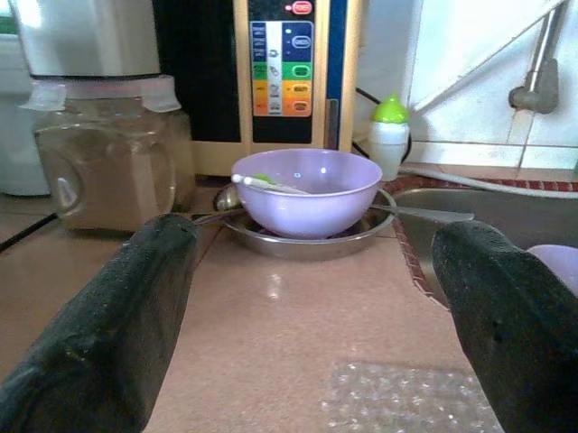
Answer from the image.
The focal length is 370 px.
Comparing pixel (x=274, y=122) with the steel plate at pixel (x=270, y=242), the nearer to the camera is the steel plate at pixel (x=270, y=242).
The photo places pixel (x=144, y=251) at a depth of 8 cm.
Pixel (x=435, y=198) appears at a camera distance of 53 cm.
The front-to-back separation from pixel (x=293, y=343) back to pixel (x=94, y=62) is 5 cm.
